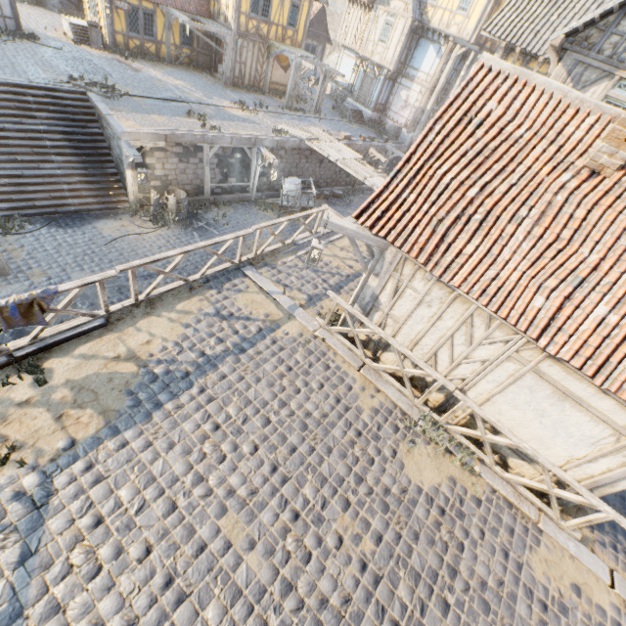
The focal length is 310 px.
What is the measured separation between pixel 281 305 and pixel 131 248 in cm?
831

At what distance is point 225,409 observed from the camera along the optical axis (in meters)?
5.95

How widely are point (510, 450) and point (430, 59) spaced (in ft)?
88.0

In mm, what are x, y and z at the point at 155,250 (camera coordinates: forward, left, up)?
(13141, 6632, 2608)

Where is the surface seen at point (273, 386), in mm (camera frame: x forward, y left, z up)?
(6594, 835, -1556)

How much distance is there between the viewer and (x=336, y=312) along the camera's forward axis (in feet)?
28.2

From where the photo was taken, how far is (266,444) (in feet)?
18.8

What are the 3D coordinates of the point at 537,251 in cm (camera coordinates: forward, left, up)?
(553, -397, 108)

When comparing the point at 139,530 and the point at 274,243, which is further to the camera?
the point at 274,243

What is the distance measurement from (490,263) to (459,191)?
1.58 meters

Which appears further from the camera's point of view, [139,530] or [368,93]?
[368,93]

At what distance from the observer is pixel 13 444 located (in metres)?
4.47

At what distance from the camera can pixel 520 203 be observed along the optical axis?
574cm

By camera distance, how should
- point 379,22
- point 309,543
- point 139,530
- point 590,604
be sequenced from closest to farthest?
point 139,530 < point 309,543 < point 590,604 < point 379,22

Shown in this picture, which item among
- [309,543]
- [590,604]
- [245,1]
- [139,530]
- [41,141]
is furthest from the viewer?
[245,1]

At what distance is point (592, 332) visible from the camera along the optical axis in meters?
5.11

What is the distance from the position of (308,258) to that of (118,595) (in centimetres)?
595

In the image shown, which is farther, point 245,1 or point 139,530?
point 245,1

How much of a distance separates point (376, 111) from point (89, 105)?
20854 millimetres

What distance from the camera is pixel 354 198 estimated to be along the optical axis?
76.8ft

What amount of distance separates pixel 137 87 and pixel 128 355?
17240mm

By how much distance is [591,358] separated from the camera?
16.6 ft

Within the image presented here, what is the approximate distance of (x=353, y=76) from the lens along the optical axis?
1118 inches
